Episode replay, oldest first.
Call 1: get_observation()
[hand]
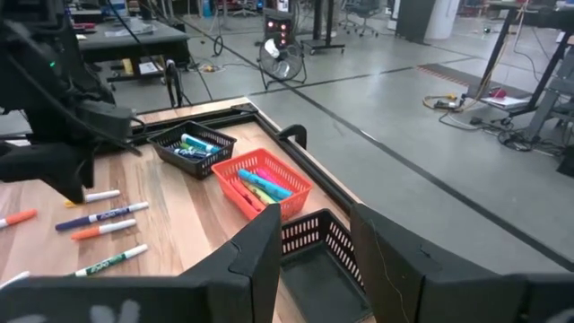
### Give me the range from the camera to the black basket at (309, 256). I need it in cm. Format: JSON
{"value_cm": 42}

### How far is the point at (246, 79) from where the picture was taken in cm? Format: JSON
{"value_cm": 371}

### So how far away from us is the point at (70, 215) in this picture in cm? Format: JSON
{"value_cm": 48}

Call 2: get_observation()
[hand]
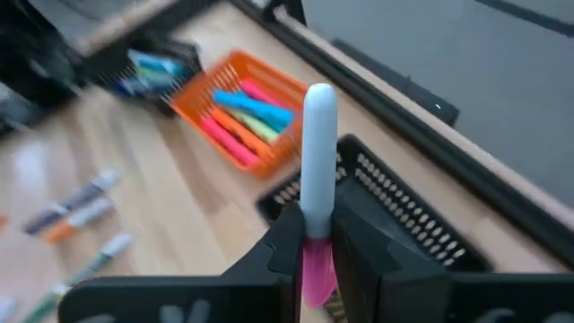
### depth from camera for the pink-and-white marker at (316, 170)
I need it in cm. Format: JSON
{"value_cm": 9}

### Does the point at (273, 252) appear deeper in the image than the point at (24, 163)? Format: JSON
{"value": false}

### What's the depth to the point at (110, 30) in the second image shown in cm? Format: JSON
{"value_cm": 59}

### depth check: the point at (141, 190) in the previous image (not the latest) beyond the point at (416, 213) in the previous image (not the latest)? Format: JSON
{"value": false}

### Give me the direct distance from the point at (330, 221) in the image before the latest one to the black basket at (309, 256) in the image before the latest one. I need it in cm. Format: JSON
{"value_cm": 6}

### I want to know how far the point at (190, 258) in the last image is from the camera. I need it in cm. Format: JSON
{"value_cm": 31}

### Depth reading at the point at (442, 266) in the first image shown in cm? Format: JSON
{"value_cm": 6}

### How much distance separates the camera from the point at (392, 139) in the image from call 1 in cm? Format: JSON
{"value_cm": 249}

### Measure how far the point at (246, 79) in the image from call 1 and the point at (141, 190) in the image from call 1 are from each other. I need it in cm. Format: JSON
{"value_cm": 337}

